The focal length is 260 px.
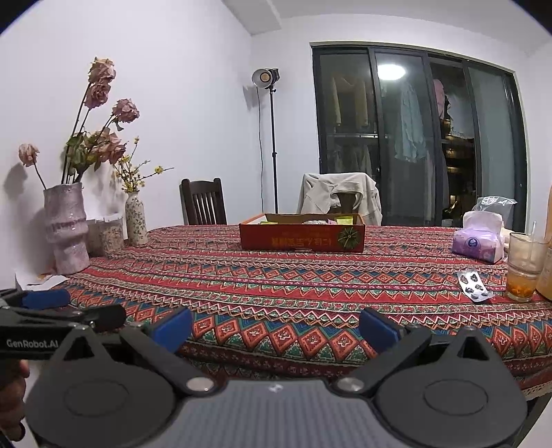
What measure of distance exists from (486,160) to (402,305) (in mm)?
2564

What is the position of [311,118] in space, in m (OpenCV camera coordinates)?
(0.303, -1.172, 2.084)

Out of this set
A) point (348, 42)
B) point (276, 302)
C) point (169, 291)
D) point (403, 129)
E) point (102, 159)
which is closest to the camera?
point (276, 302)

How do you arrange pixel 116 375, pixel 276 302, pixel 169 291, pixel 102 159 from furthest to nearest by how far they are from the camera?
pixel 102 159 > pixel 169 291 > pixel 276 302 > pixel 116 375

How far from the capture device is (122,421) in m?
0.036

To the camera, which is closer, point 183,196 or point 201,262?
point 201,262

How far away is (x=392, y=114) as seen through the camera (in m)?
2.242

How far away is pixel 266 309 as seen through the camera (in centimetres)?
35.7

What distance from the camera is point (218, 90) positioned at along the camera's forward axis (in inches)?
59.40

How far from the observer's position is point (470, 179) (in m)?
2.707

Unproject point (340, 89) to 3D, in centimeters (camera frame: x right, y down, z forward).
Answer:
(61.7, -155.9, 210.6)

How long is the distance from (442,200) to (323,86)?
5.210ft

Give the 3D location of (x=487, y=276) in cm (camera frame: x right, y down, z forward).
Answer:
(42.9, 5.7, 39.0)

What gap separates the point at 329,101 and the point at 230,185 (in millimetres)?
1367

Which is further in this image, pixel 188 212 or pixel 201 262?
pixel 188 212

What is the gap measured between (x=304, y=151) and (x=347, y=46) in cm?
122.3

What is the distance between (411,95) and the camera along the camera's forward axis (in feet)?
6.812

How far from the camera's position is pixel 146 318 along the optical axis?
0.333 meters

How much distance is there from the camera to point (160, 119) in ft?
3.375

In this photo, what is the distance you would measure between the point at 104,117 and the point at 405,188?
2704 millimetres

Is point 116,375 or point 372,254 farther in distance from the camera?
point 372,254

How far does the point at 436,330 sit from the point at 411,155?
269.3 centimetres

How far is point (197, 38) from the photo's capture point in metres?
1.175
